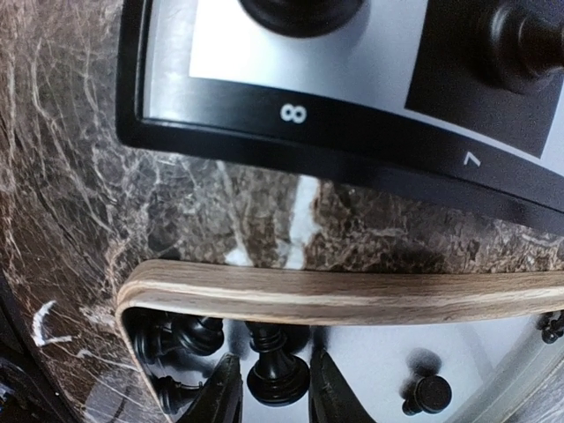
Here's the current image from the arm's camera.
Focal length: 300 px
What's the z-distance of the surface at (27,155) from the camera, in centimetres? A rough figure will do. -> The estimated depth of the surface at (27,155) from the camera is 7 centimetres.
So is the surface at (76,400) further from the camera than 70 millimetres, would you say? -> Yes.
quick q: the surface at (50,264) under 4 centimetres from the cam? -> No.
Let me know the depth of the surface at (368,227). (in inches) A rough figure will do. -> In camera coordinates, the surface at (368,227) has a depth of 3 inches.
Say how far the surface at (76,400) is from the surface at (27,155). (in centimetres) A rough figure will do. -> The distance separating the surface at (76,400) and the surface at (27,155) is roughly 17 centimetres.
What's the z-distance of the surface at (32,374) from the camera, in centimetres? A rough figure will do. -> From the viewpoint of this photo, the surface at (32,374) is 13 centimetres away.
